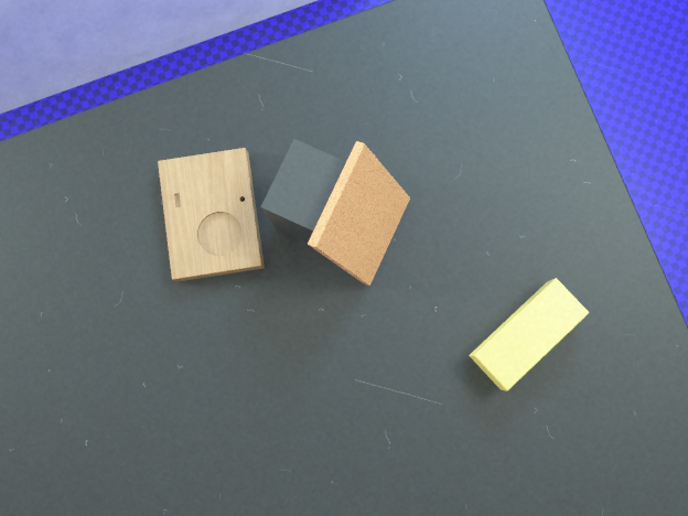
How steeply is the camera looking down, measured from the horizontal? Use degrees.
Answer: 82
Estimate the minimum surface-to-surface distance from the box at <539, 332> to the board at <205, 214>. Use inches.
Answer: 7
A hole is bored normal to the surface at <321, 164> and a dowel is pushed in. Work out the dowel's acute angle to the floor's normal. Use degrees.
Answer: 0
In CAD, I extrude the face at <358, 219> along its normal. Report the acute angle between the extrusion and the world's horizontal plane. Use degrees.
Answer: 23
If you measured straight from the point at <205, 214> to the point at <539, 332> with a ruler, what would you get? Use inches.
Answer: 11
